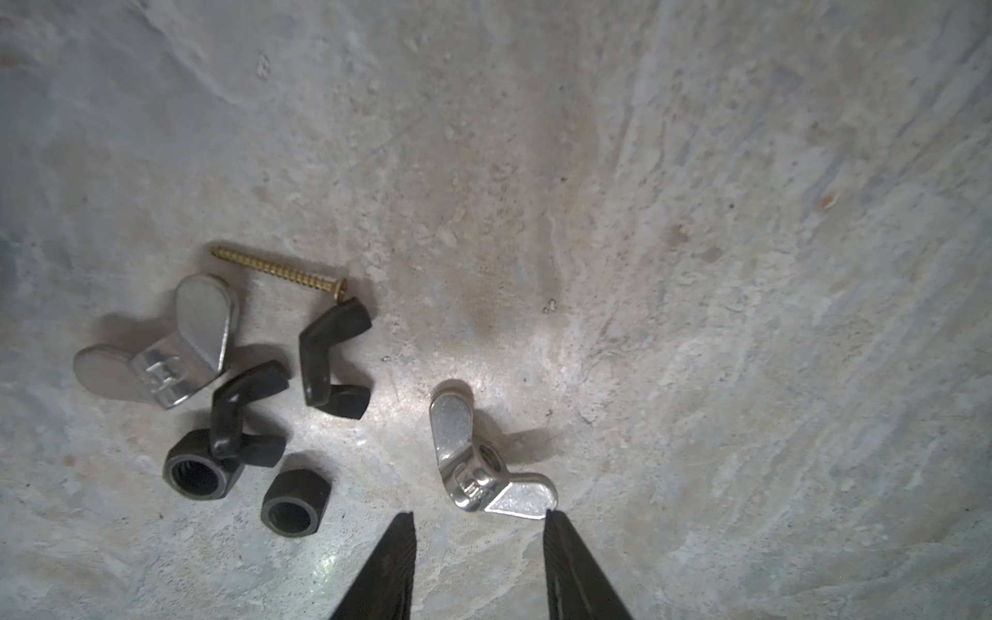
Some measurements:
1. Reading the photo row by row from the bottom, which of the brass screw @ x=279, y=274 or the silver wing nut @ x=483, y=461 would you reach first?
the silver wing nut
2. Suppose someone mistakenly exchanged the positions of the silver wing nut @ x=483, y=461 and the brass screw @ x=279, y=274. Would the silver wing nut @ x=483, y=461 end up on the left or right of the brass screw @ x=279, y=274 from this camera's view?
left
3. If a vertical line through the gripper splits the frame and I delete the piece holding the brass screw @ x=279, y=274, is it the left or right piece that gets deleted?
left
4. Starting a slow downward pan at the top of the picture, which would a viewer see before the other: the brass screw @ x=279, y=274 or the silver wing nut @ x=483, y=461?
the brass screw
